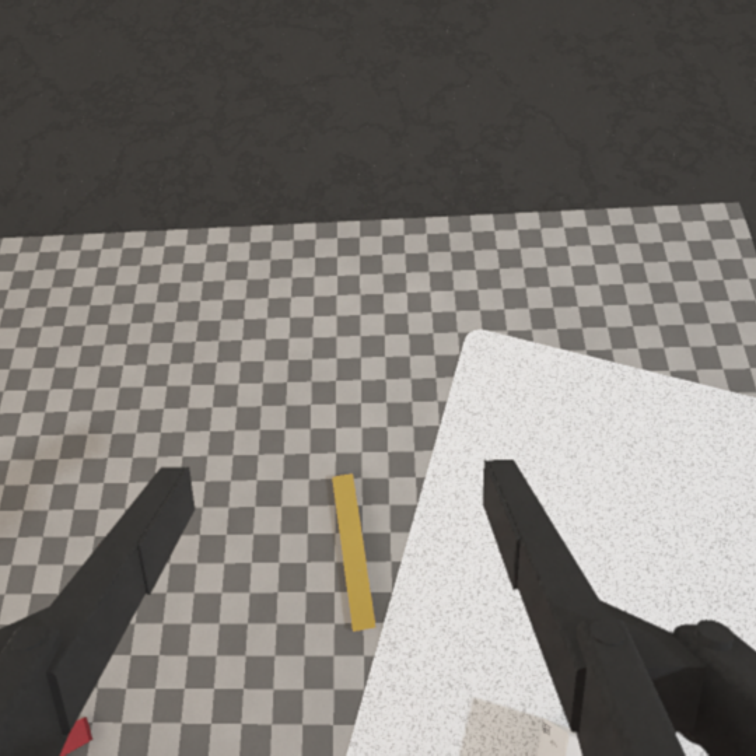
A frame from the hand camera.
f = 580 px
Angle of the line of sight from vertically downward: 23 degrees
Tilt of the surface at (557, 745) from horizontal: 90 degrees
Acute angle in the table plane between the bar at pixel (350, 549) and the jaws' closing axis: 82 degrees
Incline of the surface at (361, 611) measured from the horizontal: 0 degrees
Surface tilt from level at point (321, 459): 0 degrees
